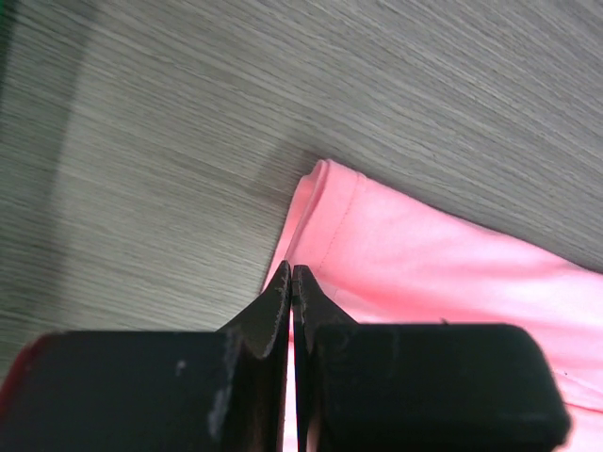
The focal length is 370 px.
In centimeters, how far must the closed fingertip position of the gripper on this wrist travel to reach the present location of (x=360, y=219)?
6.4

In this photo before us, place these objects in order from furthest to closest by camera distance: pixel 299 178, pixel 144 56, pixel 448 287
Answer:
1. pixel 448 287
2. pixel 299 178
3. pixel 144 56

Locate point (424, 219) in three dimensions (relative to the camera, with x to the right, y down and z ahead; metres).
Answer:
(0.068, -0.005, 0.207)

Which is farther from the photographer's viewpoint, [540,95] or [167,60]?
[540,95]

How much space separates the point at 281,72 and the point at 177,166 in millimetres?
68

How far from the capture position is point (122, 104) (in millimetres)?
170

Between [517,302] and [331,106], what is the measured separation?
0.571ft

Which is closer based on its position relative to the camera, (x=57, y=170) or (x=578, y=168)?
(x=57, y=170)

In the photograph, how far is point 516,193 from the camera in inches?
8.83

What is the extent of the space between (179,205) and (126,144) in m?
0.038

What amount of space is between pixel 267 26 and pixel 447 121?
0.107 m

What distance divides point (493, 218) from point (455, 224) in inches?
1.27

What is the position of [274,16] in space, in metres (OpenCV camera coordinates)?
(-0.013, -0.098, 0.170)

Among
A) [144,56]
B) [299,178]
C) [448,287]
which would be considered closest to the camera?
[144,56]

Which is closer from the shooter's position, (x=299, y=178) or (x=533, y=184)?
(x=299, y=178)

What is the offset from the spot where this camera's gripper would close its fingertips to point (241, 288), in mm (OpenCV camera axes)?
(-31, 16, 60)

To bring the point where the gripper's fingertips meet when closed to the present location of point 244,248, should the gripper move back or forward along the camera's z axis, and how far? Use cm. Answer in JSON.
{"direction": "forward", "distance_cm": 5.3}

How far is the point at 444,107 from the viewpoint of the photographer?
199 mm

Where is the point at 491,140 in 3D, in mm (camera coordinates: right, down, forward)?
(108, -50, 210)

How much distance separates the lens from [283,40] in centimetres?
17.4

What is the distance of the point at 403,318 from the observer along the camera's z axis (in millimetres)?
223

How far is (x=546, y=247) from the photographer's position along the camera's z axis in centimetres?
24.1

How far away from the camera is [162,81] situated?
0.557ft

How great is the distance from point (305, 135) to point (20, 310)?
173mm

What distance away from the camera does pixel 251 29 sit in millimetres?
170

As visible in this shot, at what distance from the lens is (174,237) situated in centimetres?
19.3

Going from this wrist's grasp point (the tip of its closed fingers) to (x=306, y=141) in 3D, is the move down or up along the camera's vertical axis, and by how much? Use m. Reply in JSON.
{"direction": "up", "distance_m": 0.063}
